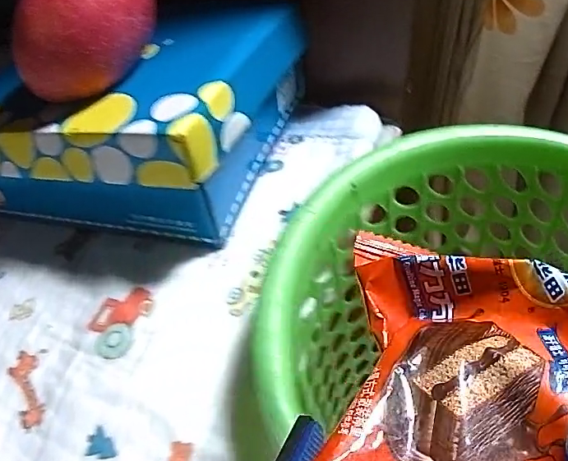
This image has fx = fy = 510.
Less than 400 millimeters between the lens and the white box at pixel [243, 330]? no white box in this image
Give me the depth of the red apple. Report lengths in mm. 228 millimeters
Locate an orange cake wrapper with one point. [473, 409]
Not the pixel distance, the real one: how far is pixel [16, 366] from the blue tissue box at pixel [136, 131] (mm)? 148 millimeters
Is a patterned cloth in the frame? yes
